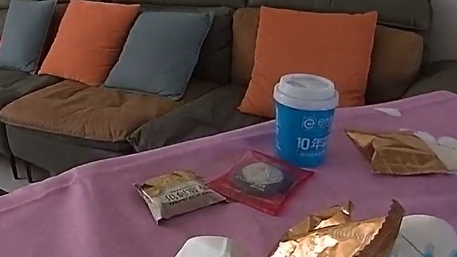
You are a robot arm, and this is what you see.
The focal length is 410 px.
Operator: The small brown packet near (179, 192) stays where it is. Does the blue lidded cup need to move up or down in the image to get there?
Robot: Down
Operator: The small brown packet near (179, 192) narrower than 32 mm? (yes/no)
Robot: No
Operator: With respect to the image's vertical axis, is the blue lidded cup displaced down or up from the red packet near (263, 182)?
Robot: Up
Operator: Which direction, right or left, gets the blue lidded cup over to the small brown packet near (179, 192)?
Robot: Left
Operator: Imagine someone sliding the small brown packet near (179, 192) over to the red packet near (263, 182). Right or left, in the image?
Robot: Right
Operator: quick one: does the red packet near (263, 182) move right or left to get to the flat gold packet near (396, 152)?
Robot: Right
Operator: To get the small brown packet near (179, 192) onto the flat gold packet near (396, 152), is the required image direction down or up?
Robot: Up
